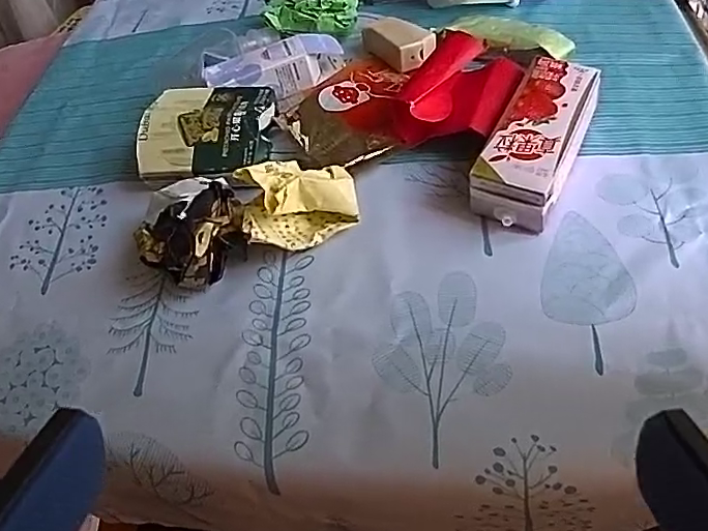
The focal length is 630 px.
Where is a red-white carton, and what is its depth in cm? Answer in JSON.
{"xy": [532, 143], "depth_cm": 39.1}
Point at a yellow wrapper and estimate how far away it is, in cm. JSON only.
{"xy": [302, 204], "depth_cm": 39.2}
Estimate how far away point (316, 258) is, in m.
0.406
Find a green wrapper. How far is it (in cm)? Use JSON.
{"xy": [307, 9], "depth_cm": 53.7}
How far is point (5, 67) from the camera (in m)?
0.895
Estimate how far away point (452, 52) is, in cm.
43.2
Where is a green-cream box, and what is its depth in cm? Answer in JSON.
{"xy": [205, 133], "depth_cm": 44.0}
